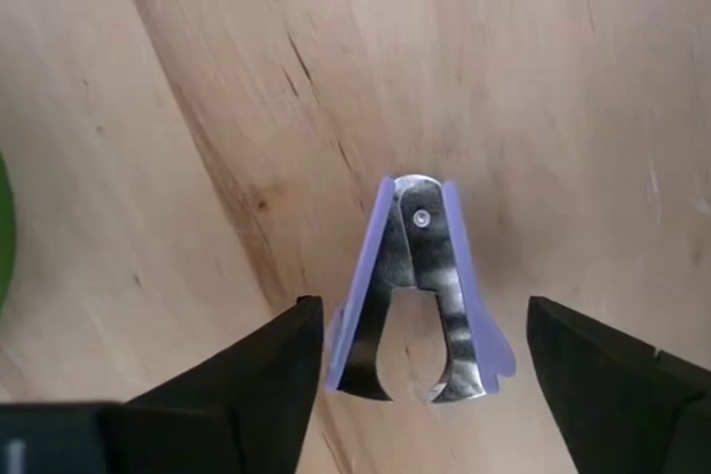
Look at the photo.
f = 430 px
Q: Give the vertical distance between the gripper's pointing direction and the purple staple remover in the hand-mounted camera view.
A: Go 1.7 cm up.
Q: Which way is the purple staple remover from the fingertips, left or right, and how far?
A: Maybe 0.4 cm to the left.
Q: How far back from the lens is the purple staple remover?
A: Looks like 10.4 cm.
